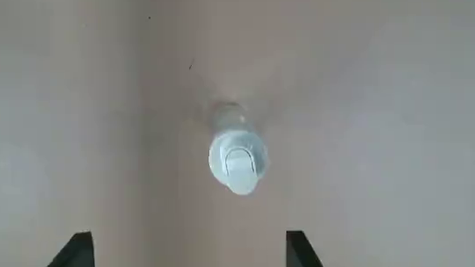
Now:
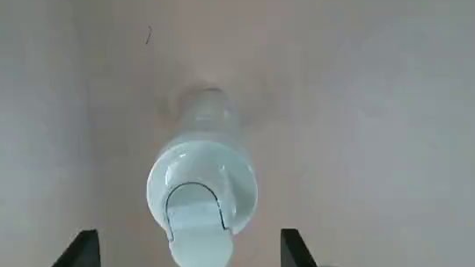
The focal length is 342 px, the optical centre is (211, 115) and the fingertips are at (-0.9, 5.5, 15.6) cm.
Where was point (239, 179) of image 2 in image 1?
[260, 153]
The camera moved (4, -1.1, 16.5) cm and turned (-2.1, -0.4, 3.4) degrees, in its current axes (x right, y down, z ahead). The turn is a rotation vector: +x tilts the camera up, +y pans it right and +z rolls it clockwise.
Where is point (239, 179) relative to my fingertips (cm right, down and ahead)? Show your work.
Match in image 1: (260, 153)
Lens distortion: small
With the camera's turn undone = (260, 153) rotated by (2.1, 0.4, -3.4) degrees = (264, 137)
Parallax in y = 137 − 179 = -42 px
Pixels from centre = 137 − 115 = 22 px
Depth = (focal length × move down − pixels from centre × move ahead) / parallax = (342 × (-1.1) − 22 × 16.5) / (-42) = (-376.2 − 363) / (-42) = -739.2 / (-42) = 17.6 cm
Right of the camera = (x − centre x) × depth / focal length = (239 − 211) × 17.6 / 342 = 1.4 cm
Down from the camera = (y − centre y) × depth / focal length = (179 − 115) × 17.6 / 342 = 3.3 cm
Offset = (right, down, depth) − fingertips = (1.4, 3.3, 17.6) − (-0.9, 5.5, 15.6) = (2.3, -2.2, 2.0) cm
Between the fingers? no
